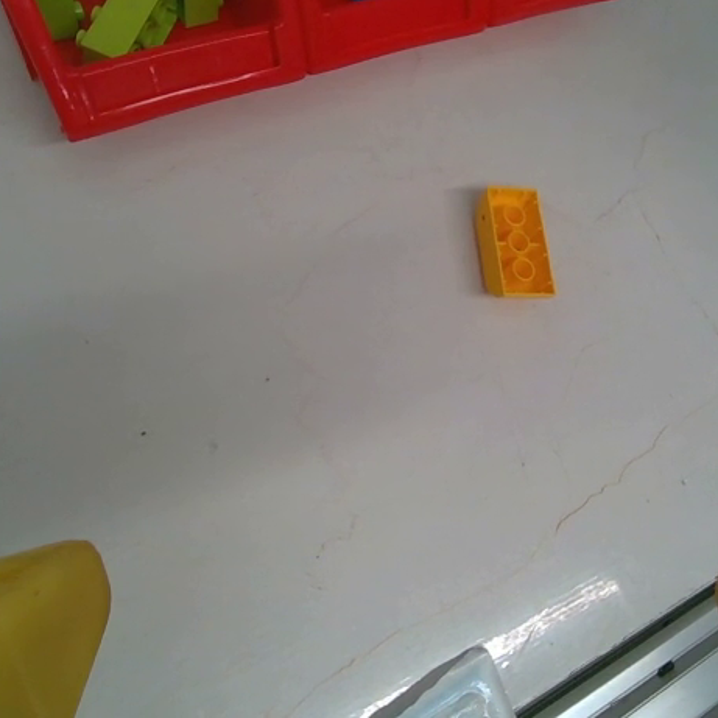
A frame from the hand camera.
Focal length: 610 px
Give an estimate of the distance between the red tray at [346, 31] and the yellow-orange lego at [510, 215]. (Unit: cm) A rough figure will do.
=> It's about 13 centimetres.
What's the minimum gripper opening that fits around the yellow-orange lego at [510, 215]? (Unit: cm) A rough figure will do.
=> roughly 4 centimetres
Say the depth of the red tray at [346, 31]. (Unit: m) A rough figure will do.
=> About 0.31 metres from the camera.
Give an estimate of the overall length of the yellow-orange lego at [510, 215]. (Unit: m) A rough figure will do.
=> It's 0.06 metres long.
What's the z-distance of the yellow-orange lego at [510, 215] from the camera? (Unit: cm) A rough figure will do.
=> Close to 34 centimetres.
